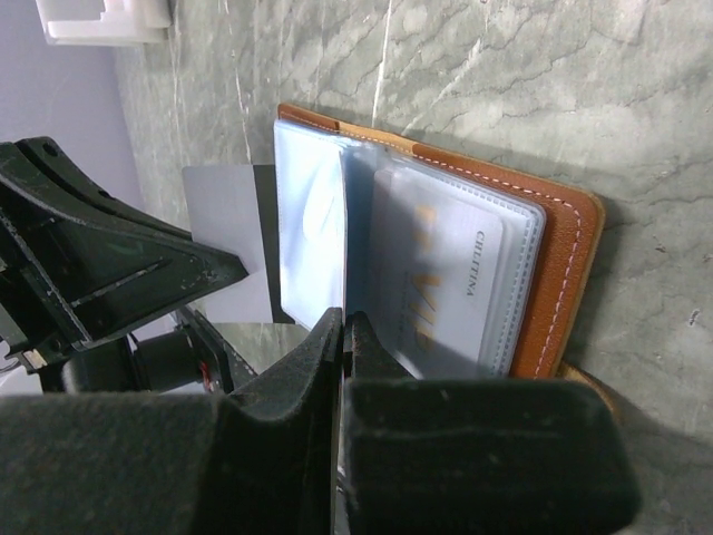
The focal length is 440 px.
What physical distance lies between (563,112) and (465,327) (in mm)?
57

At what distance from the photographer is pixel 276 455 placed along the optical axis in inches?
1.98

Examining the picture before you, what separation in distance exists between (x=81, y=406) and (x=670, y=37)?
0.100 m

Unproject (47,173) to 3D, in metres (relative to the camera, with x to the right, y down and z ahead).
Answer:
(-0.153, -0.044, 0.209)

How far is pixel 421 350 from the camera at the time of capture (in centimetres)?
13.6

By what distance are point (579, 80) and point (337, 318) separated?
3.49 inches

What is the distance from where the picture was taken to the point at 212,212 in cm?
21.5

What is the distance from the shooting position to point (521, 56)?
9.9 cm

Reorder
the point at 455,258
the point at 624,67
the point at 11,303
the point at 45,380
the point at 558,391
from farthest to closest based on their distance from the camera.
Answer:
the point at 45,380 > the point at 11,303 > the point at 455,258 > the point at 624,67 > the point at 558,391

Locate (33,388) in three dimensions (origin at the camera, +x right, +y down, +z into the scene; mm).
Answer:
(-315, 118, 413)

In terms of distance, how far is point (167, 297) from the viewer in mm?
220

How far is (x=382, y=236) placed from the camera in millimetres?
143

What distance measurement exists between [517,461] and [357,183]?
12.3cm

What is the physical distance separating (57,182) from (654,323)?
0.246 meters

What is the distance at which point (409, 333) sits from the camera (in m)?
0.140

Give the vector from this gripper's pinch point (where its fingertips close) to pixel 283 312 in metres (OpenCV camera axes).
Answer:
(-0.040, 0.009, 0.084)

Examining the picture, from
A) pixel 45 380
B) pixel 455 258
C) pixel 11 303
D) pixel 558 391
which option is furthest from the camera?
pixel 45 380

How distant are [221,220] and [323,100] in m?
0.081

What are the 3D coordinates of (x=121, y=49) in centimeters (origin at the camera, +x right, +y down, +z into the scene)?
(-30.2, -26.7, 53.8)

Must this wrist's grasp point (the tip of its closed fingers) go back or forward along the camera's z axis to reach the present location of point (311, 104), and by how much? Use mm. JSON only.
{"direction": "forward", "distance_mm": 33}

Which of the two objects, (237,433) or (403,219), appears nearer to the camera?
(237,433)

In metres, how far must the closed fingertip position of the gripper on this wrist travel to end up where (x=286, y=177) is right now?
0.073

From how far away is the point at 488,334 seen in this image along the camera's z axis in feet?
0.365

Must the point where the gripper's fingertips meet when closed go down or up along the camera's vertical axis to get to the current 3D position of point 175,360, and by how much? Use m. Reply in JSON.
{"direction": "down", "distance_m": 0.086}

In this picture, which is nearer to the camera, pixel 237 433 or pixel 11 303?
pixel 237 433

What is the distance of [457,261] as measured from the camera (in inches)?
4.53
